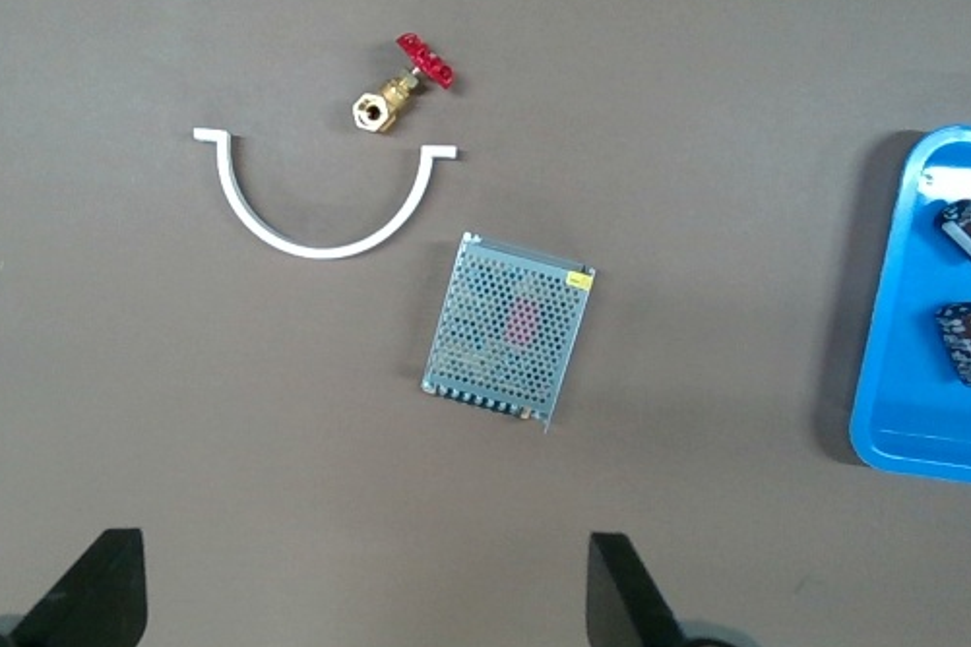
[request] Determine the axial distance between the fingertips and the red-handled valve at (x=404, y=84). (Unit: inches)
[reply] Roughly 15.8 in
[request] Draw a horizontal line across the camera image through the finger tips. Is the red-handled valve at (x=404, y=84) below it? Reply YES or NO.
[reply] NO
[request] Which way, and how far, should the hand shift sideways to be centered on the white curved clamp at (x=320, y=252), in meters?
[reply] Left: 0.061 m
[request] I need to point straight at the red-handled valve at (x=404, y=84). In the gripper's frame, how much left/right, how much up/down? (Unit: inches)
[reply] Right: 0.1 in, then up: 7.0 in
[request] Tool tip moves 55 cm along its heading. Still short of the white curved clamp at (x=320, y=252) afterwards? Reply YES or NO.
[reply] NO
